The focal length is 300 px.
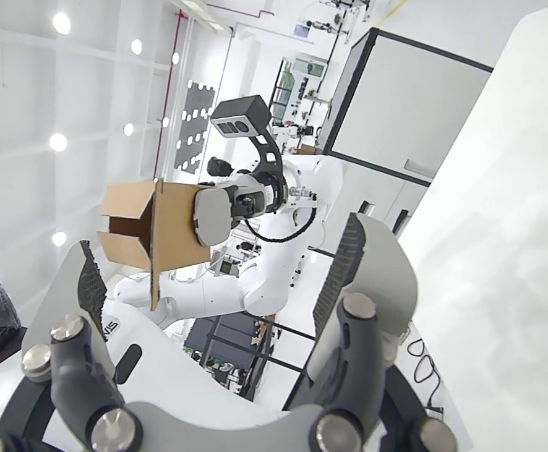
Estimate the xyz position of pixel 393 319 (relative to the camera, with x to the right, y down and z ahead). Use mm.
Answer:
(34, 27, 88)

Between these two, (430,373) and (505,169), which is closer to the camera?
(505,169)

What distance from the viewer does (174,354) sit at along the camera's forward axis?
0.47m

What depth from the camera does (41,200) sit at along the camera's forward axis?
427.4 centimetres

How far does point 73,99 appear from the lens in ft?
14.57

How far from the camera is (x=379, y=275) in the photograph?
0.310ft

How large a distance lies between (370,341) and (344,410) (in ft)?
0.07

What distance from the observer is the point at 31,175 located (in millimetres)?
4031

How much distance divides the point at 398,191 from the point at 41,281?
574.3cm

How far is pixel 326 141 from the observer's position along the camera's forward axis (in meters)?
1.04

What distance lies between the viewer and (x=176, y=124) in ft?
23.85

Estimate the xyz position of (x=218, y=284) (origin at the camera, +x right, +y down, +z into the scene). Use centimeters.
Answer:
(-12.7, 13.2, 66.5)

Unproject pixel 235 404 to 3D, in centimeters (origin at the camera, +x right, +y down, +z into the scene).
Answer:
(-6.2, 28.9, 46.7)

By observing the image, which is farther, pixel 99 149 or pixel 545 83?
pixel 99 149

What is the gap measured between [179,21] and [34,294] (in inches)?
256.25

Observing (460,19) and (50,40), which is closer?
(460,19)

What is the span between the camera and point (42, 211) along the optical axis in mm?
4334

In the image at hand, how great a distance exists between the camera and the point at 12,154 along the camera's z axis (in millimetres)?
3650

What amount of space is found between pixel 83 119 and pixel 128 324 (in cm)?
562.7

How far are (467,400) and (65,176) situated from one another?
578.7cm

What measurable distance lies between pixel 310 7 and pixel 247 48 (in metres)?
1.50

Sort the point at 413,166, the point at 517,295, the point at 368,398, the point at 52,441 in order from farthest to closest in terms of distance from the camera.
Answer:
the point at 413,166 → the point at 517,295 → the point at 52,441 → the point at 368,398

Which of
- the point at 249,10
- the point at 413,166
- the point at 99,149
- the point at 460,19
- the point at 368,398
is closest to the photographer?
the point at 368,398
